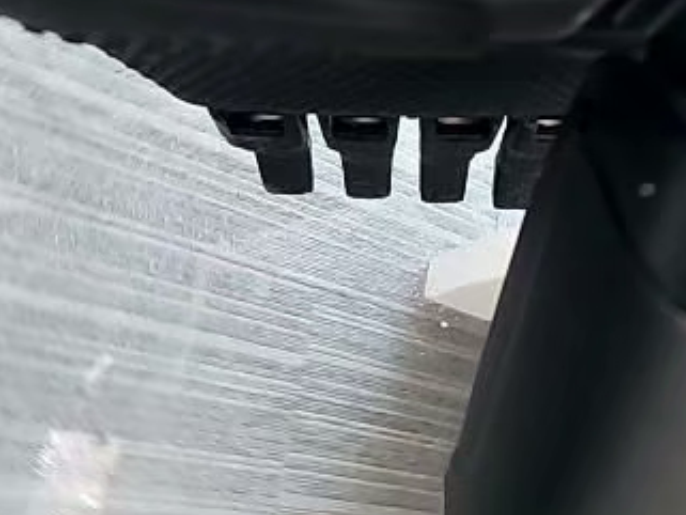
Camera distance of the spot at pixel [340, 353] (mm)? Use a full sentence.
The depth of the spot at pixel [340, 353] is 696 millimetres.
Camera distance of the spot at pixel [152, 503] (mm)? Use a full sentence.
The depth of the spot at pixel [152, 503] is 583 millimetres.
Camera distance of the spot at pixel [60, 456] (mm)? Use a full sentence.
The depth of the spot at pixel [60, 456] is 559 millimetres.
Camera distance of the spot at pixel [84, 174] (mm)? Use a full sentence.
The depth of the spot at pixel [84, 174] is 610 millimetres.
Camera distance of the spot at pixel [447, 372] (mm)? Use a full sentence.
The depth of the spot at pixel [447, 372] is 758 millimetres.
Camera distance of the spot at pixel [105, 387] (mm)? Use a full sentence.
The depth of the spot at pixel [105, 387] is 584 millimetres.
